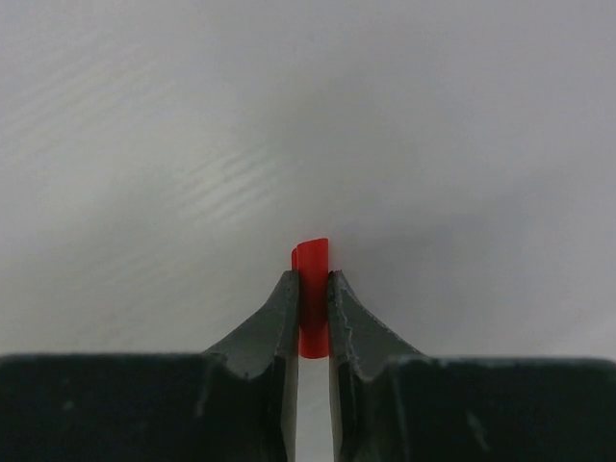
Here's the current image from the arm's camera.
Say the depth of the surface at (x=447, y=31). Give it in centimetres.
Roughly 15.0 cm
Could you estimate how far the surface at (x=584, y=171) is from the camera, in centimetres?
Roughly 15.2 cm
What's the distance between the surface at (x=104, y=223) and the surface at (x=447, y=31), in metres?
Roughly 0.142 m
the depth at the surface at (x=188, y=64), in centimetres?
Roughly 14.9 cm
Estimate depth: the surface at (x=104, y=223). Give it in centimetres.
Roughly 14.9 cm
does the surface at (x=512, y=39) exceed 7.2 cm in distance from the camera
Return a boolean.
True
